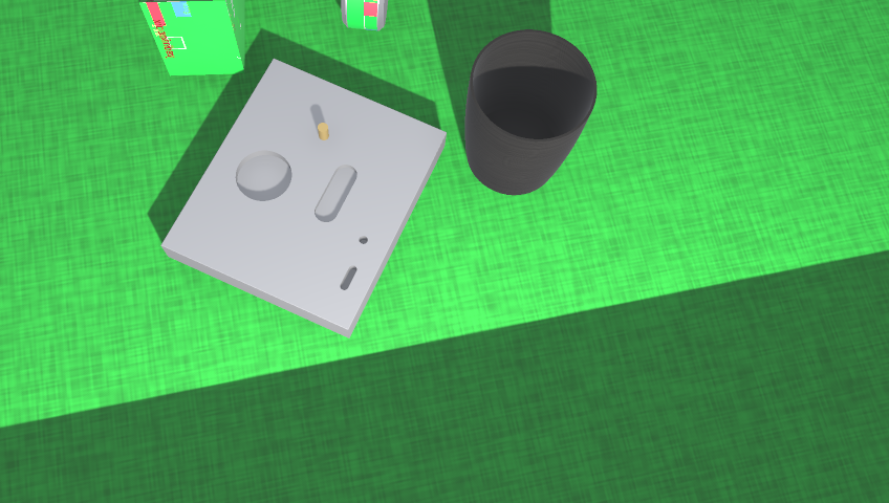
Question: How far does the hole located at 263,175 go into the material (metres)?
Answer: 0.008 meters

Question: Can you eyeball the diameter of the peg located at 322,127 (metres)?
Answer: 0.008 meters

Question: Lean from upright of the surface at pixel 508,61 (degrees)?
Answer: 2 deg

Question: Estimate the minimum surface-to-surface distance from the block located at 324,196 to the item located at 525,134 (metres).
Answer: 0.015 meters

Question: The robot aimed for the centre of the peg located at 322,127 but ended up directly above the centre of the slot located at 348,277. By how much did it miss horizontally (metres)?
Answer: 0.123 meters

